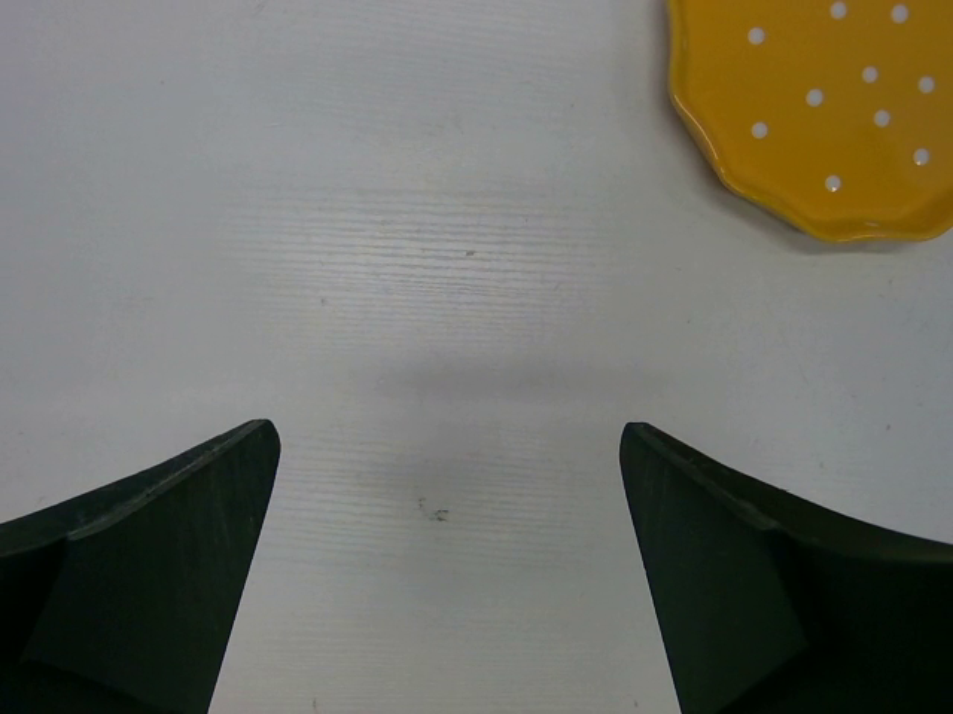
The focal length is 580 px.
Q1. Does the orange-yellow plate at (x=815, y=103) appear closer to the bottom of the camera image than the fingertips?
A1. no

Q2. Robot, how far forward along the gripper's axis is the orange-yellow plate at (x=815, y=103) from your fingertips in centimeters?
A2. 18.8 centimeters

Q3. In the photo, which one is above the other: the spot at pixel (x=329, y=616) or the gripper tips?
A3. the gripper tips

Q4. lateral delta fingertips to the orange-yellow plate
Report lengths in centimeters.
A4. right: 16.8 centimeters

